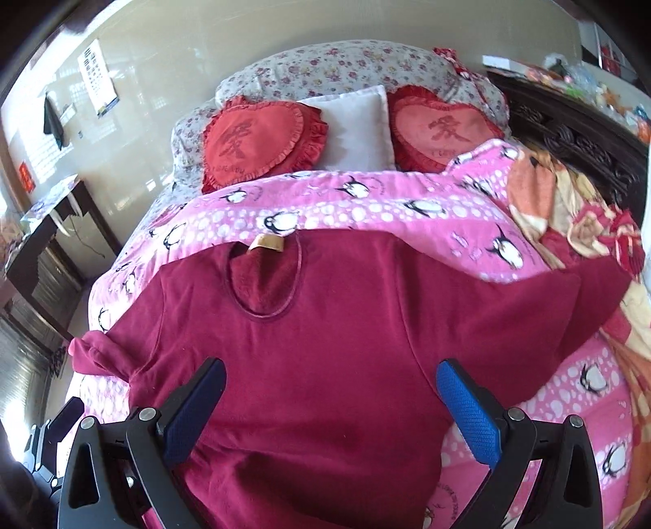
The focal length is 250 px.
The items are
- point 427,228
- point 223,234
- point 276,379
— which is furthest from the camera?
point 223,234

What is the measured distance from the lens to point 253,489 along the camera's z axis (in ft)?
0.53

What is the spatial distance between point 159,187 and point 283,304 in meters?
1.40

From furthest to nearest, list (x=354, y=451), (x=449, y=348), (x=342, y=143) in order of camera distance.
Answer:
(x=342, y=143) → (x=449, y=348) → (x=354, y=451)

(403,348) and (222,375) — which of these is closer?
(222,375)

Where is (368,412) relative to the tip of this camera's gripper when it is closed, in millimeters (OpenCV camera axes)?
(36, 73, 72)

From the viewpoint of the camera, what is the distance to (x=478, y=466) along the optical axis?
15.4 centimetres

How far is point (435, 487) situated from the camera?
0.15 m

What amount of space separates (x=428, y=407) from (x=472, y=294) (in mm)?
119

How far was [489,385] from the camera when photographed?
179 mm

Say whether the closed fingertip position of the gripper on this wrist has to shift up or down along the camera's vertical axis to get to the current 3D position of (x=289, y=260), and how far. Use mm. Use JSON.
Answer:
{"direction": "up", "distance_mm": 68}

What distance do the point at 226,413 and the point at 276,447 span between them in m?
0.07

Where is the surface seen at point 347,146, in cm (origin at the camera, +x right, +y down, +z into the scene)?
(5.6, -39.5, 61.4)

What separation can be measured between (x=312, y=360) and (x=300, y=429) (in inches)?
2.76

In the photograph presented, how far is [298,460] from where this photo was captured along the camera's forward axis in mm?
185

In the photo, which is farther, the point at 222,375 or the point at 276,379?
the point at 276,379

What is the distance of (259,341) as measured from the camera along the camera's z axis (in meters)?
0.26

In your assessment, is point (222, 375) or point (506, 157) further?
point (506, 157)

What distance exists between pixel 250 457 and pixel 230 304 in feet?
0.56

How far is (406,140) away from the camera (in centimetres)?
66.5

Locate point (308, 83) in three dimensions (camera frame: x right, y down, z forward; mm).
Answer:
(-63, -679, 623)

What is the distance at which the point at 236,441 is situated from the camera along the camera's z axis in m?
0.19

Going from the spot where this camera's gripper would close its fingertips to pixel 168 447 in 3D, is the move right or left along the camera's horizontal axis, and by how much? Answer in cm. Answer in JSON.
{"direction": "left", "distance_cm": 5.0}

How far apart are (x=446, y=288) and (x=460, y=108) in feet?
2.55

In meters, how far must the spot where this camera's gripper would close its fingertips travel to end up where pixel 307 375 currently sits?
0.12

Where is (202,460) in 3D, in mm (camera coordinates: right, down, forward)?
(-126, 175, 187)

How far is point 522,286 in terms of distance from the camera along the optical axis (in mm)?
192
